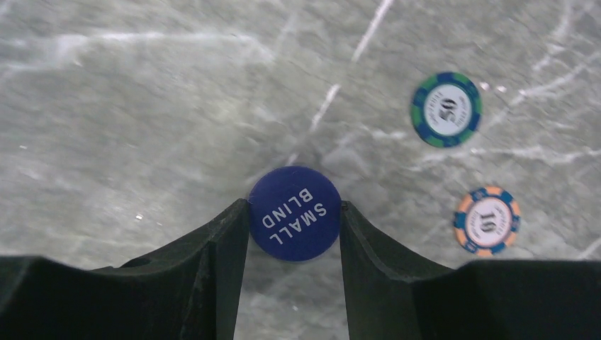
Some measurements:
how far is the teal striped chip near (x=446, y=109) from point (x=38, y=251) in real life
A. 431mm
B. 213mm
B
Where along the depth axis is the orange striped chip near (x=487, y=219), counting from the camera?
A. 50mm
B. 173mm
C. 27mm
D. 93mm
B
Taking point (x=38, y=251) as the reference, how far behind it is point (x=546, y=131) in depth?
32mm
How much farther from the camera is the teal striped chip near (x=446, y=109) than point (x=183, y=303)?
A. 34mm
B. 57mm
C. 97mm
C
